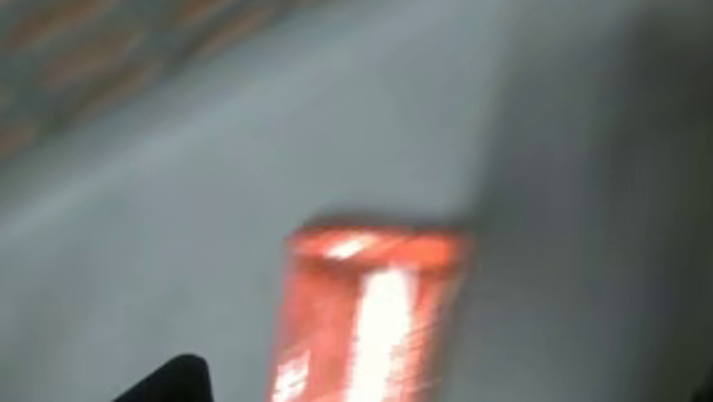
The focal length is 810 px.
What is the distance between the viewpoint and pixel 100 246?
250mm

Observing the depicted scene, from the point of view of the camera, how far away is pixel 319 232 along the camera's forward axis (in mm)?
255

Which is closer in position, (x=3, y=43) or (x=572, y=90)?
(x=3, y=43)

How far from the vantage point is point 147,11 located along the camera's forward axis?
0.209 m

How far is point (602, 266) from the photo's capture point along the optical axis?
0.852 feet

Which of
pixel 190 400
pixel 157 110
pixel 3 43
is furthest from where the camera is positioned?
pixel 157 110

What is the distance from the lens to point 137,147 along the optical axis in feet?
0.832

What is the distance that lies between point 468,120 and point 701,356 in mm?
108

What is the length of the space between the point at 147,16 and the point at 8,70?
35 mm

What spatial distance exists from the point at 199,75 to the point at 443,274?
0.097 m

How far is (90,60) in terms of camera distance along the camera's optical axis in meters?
0.218

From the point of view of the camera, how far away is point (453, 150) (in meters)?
0.261

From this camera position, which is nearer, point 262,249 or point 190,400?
point 190,400

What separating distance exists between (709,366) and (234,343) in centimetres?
15.1

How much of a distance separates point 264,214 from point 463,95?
74 mm

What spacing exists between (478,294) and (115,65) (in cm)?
12.7

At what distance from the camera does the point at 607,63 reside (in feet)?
0.882

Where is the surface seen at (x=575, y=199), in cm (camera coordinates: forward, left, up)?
(26.2, -7.2, 0.0)

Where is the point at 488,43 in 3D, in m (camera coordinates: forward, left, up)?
(0.267, -0.045, 0.053)

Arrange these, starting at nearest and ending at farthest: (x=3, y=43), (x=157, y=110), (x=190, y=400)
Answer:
(x=190, y=400) → (x=3, y=43) → (x=157, y=110)

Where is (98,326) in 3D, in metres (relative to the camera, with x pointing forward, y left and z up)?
(0.248, 0.074, -0.035)

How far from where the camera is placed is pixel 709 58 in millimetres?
271

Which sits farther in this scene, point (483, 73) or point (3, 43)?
point (483, 73)
